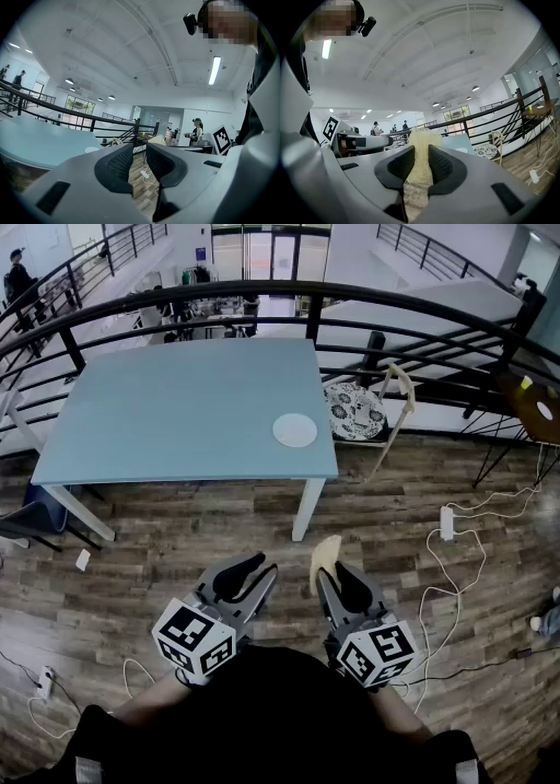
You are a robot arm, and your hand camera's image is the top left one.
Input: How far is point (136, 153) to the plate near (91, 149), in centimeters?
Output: My estimate is 209.1 cm.
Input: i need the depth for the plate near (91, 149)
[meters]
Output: Its depth is about 0.536 m.
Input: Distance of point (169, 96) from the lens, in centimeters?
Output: Approximately 360.3 cm.
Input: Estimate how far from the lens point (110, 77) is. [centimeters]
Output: Estimated at 403.7 cm.
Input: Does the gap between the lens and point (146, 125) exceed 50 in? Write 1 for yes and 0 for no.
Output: 1
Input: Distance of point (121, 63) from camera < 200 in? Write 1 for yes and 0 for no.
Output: 1
